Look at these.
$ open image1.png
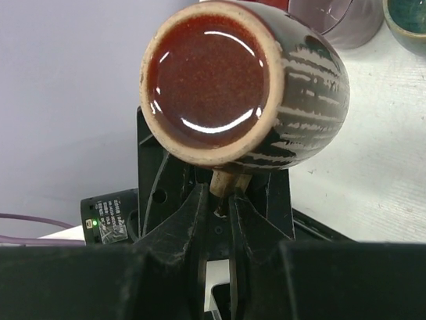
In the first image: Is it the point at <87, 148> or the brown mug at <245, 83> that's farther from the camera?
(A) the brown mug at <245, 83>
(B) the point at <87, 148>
(B)
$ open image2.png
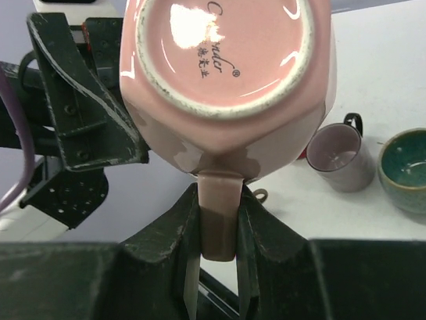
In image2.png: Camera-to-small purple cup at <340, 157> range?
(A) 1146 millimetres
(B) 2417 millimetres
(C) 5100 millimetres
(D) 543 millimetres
(D)
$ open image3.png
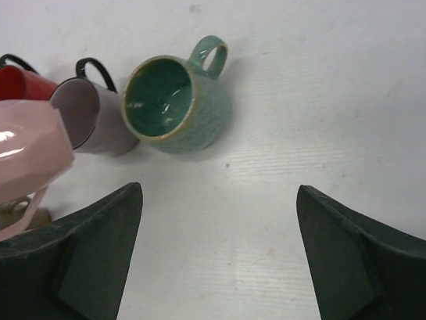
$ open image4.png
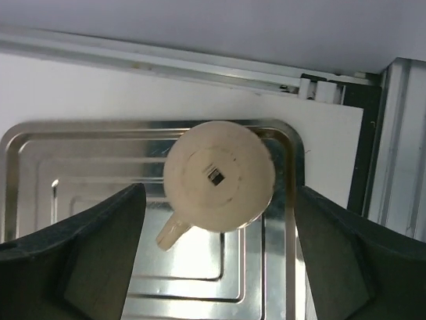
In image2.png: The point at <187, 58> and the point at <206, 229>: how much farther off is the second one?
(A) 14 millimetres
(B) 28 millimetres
(B)
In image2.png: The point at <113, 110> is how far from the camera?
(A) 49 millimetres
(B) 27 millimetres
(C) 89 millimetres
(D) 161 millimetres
(D)
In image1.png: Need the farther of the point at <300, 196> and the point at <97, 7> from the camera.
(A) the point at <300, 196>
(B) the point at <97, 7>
(B)
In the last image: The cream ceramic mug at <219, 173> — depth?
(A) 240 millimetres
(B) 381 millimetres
(A)
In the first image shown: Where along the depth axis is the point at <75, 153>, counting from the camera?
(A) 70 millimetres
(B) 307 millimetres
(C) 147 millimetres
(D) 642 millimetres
(D)
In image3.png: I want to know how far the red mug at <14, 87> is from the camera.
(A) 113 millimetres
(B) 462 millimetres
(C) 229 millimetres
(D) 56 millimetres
(B)
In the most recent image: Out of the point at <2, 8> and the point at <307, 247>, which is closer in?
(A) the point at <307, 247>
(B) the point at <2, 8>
(A)
